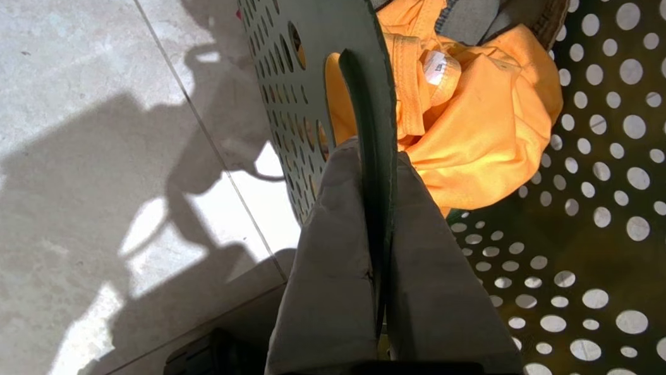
<question>Let me know the depth of the point at (222, 236). Measure in centimetres. No need to be exact.</question>
<answer>It's 49 cm away.</answer>
<question>How far away from the viewer does the point at (47, 110) sit (centimetres)? No need to be exact.</question>
<answer>That's 42 cm.</answer>
<question>please estimate depth for the point at (129, 67)
Measure in centimetres. No need to be exact.</question>
<answer>Somewhere near 44 cm.</answer>
<question>Measure how far the point at (47, 110) and the point at (182, 205) are from each other. Measure in centimetres. No need to be exact.</question>
<answer>Estimated: 17 cm.</answer>
<question>What distance separates the point at (208, 90) from the camera (centimetres)? No need to be exact.</question>
<answer>The depth is 46 cm.</answer>
<question>The point at (208, 90) to the point at (76, 355), how far (centimetres)? No need to be exact.</question>
<answer>Roughly 35 cm in a straight line.</answer>
<question>Give me the depth of the point at (86, 365). Measure in centimetres. No need to be exact.</question>
<answer>It's about 48 cm away.</answer>
<question>Can you measure the point at (86, 365) to the point at (129, 67) (centimetres)? No need to be exact.</question>
<answer>Close to 35 cm.</answer>
